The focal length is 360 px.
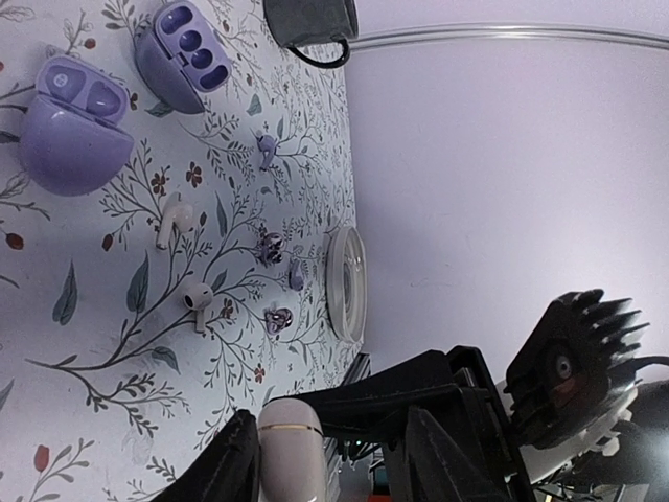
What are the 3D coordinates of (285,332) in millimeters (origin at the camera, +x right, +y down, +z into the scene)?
(-45, 85, 346)

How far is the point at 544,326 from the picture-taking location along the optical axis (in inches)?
3.81

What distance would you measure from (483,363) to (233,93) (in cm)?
26.1

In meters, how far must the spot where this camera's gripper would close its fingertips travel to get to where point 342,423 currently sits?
0.05

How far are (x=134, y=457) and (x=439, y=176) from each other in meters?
0.73

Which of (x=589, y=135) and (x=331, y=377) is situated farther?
(x=589, y=135)

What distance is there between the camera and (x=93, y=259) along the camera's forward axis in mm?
134

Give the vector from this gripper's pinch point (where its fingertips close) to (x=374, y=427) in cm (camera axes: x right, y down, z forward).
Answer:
(1.9, 3.1, 5.5)

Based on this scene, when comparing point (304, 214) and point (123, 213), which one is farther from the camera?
point (304, 214)

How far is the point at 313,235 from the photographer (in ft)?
1.47

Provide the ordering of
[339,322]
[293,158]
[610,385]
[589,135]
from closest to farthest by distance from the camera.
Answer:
[610,385], [293,158], [339,322], [589,135]

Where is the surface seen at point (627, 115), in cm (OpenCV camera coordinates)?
(70.5, -31.1, 60.5)

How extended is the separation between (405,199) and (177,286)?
2.054 feet

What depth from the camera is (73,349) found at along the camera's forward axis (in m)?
0.12

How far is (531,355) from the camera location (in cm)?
10.3

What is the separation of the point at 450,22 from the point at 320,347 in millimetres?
740

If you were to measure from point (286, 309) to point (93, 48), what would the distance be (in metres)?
0.26

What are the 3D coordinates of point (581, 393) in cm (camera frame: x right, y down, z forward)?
(7.0, 4.1, 7.6)

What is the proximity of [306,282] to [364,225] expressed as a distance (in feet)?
1.27

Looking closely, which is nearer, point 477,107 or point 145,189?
point 145,189

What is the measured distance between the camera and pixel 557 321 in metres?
0.09

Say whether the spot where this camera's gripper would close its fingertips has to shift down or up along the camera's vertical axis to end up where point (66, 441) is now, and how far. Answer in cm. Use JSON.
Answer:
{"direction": "down", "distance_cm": 2.9}

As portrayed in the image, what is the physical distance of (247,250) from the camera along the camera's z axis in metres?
0.28

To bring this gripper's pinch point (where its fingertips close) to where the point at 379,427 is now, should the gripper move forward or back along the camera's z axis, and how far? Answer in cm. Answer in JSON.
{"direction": "forward", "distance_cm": 5.5}

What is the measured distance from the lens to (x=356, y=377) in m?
0.67

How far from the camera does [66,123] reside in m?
0.09

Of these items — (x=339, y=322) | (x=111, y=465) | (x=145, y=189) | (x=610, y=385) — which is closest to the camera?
(x=610, y=385)
